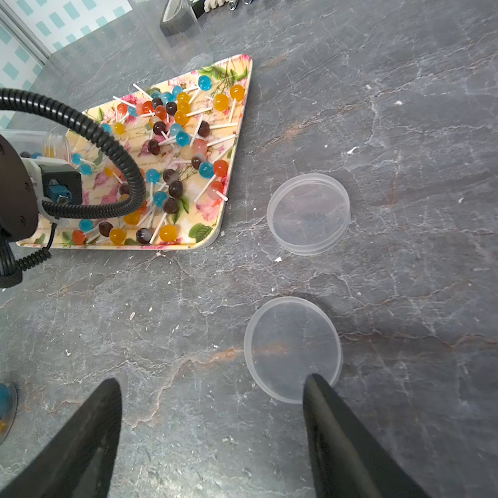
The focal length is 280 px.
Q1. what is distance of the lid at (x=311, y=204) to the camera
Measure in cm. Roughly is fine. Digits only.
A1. 20

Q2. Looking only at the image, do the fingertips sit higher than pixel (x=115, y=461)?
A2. yes

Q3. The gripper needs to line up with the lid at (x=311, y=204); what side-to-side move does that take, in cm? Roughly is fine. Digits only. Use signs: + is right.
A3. 7

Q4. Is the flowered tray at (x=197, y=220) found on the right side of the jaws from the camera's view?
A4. no

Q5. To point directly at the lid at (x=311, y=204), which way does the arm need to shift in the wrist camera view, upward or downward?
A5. up

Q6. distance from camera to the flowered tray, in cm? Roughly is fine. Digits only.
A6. 25

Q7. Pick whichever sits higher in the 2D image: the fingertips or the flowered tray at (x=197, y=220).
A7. the flowered tray at (x=197, y=220)

